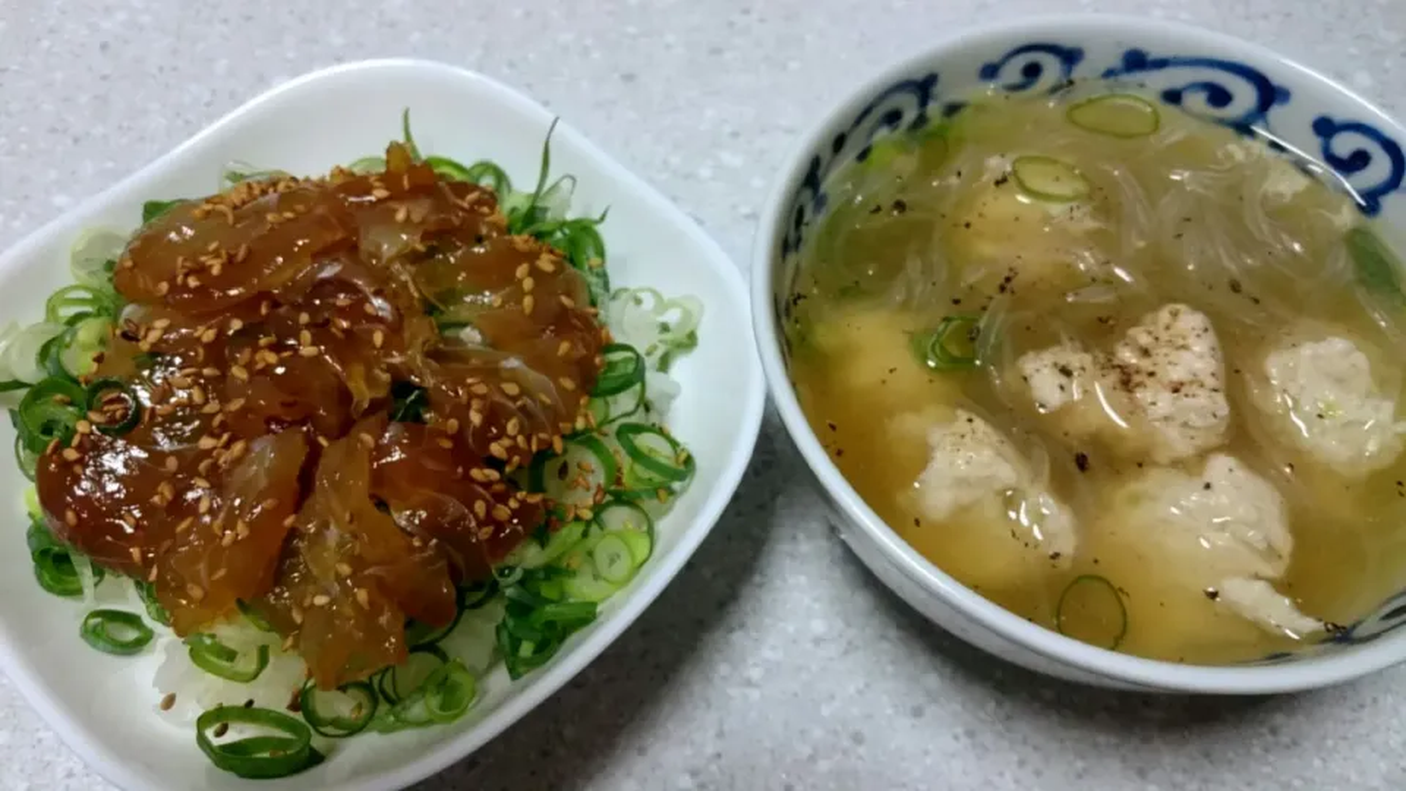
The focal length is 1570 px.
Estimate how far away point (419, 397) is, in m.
0.267
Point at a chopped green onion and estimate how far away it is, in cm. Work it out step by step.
Pixel: (258, 746)
Opposite edges: (196, 731), (321, 756)
Size in pixels = sqrt((321 - 196)^2 + (756 - 731)^2) = 127 px
Real size: about 2.0 cm
Distance = focal length * real size / size in pixels = 1570 * 2.0 / 127 = 24.7 cm
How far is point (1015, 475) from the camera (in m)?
0.245
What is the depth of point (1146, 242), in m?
0.274
